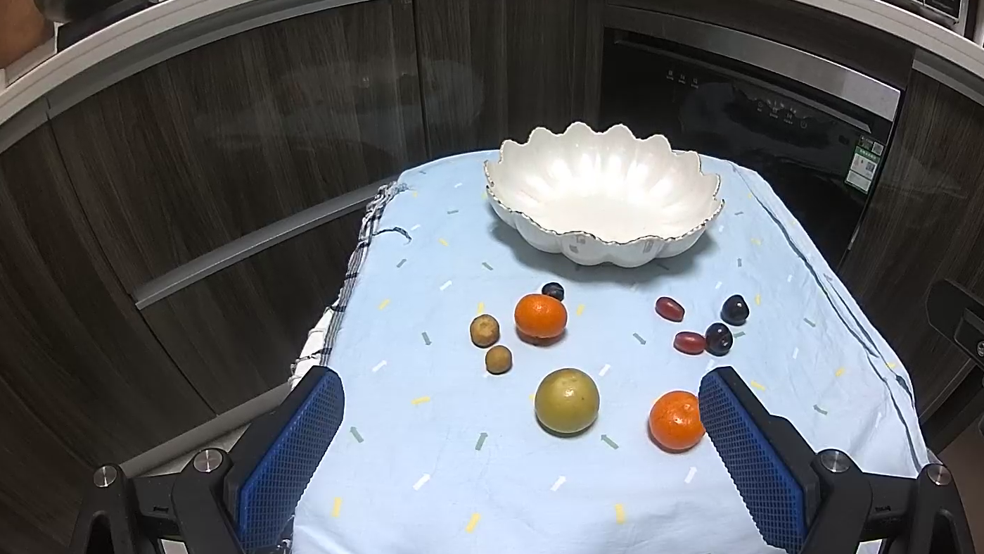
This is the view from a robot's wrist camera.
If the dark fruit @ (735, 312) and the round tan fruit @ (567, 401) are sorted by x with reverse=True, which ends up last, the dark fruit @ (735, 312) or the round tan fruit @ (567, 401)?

The round tan fruit.

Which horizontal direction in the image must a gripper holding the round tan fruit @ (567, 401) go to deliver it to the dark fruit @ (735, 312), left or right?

Right.

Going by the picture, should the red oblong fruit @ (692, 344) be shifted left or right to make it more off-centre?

Right.

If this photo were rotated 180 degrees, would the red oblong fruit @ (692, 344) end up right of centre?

No.

